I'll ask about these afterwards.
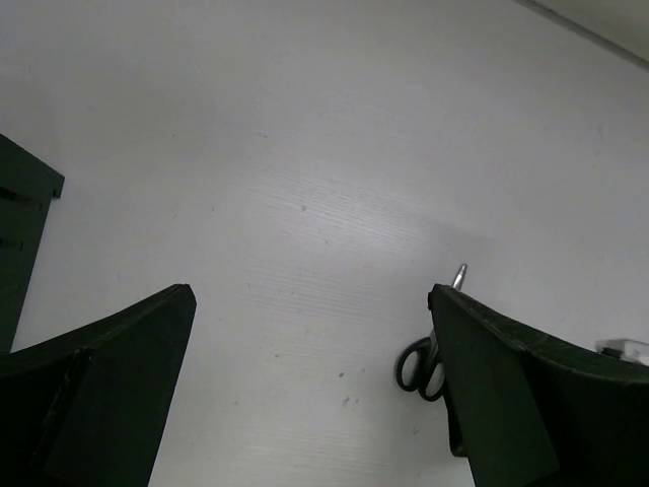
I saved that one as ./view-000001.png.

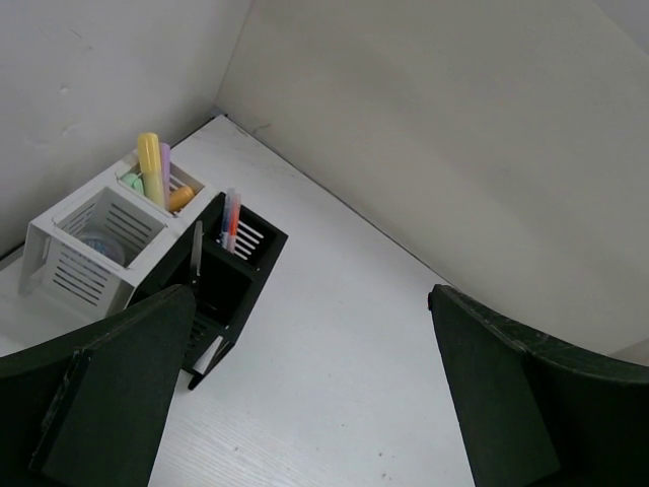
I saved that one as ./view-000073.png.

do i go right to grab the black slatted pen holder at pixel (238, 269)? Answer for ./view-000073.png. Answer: no
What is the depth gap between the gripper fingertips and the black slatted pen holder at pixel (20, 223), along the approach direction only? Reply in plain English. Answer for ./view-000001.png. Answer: Around 10.7 cm to go.
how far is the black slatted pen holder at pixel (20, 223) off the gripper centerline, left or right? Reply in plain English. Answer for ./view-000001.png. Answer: My estimate is 21.0 cm to the left.
